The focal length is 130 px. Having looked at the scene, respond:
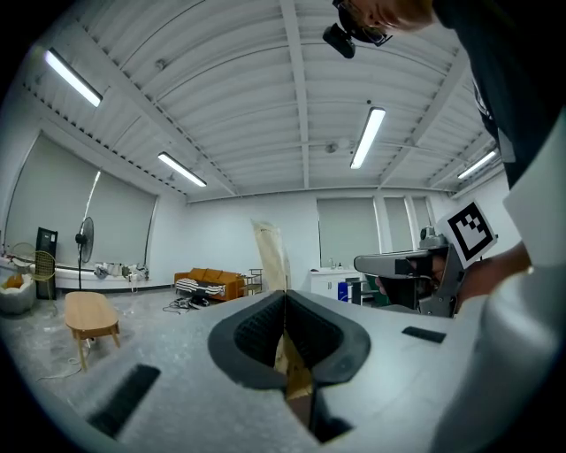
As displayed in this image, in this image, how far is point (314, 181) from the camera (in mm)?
3296

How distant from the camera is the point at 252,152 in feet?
7.716

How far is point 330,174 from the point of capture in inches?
119.38

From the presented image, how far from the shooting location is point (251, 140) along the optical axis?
6.713 feet

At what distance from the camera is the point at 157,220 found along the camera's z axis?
118.06 inches

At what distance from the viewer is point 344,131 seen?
1.790 m

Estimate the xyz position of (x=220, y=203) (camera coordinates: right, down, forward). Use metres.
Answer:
(-1.936, -0.664, 3.938)

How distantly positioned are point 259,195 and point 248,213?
59.9cm

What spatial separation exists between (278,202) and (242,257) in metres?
1.788

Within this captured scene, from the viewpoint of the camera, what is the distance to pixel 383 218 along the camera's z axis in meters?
3.035

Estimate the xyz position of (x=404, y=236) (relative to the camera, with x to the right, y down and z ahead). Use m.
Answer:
(3.326, 0.318, 2.863)

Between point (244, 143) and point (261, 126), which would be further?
point (244, 143)

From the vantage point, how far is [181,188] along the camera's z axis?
140.59 inches

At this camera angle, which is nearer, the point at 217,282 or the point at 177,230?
the point at 217,282

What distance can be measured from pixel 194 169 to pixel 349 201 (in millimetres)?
4043

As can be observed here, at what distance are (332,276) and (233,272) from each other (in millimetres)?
2514

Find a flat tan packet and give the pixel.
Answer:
[268, 251]

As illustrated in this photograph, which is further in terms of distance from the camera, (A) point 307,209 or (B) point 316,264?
(A) point 307,209
